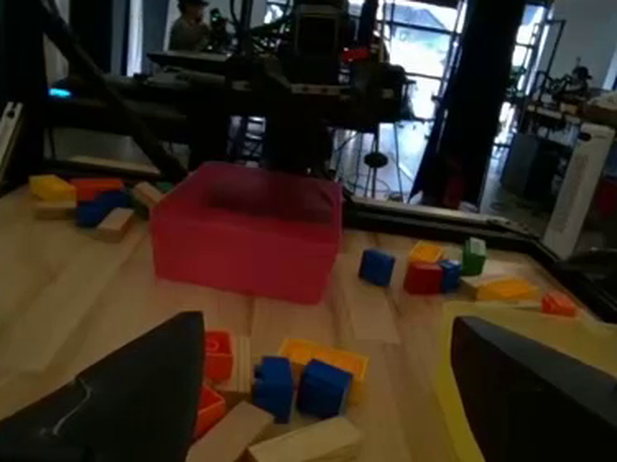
### between the spot at pixel (428, 254) and the spot at pixel (402, 349) which is further from camera
(a) the spot at pixel (428, 254)
(b) the spot at pixel (402, 349)
(a)

### Distance of the spot at pixel (125, 153) from camera < 54 centimeters?
(a) Yes
(b) No
(b)

### If you measured straight from the spot at pixel (428, 254) to the spot at pixel (402, 349) with a ruler, what would you get?
(a) 28.7 centimeters
(b) 20.2 centimeters
(b)

### Checking: how far is the spot at pixel (403, 265) from my camera right now?
(a) 44.5 centimeters
(b) 67.4 centimeters
(b)

### At what distance from the camera does the spot at pixel (581, 2) appear?
(a) 472.0 centimeters
(b) 170.0 centimeters
(c) 283.3 centimeters
(a)

### What depth would a depth sensor at the camera report for the spot at pixel (527, 132)?
(a) 754.2 centimeters
(b) 483.0 centimeters
(c) 1177.9 centimeters
(d) 309.3 centimeters
(b)

### Is the spot at pixel (415, 324) at less than 20 centimeters from the camera?
(a) Yes
(b) No
(b)

